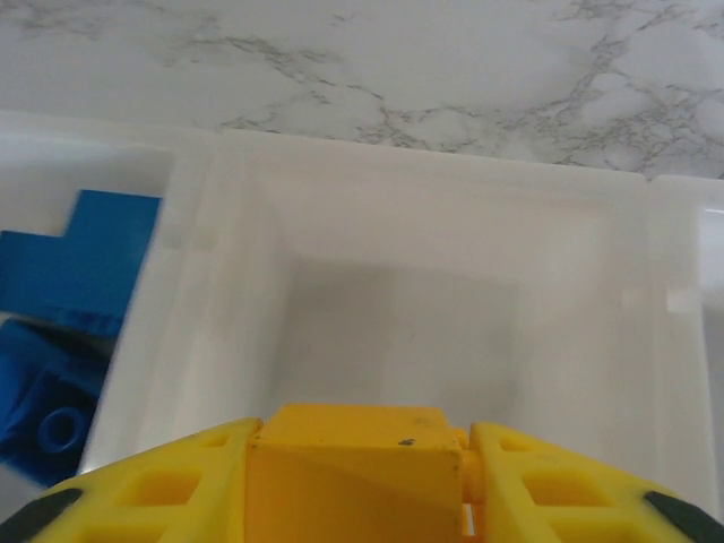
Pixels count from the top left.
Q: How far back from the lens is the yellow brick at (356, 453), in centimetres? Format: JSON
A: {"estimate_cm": 8.0}
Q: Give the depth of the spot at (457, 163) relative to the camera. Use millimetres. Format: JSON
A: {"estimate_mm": 126}
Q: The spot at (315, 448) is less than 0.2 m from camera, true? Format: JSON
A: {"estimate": true}
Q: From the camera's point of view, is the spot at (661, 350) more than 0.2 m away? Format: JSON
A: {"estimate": false}
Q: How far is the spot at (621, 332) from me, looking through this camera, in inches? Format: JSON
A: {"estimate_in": 4.5}
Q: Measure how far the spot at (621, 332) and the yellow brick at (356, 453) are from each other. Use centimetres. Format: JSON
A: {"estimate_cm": 7.8}
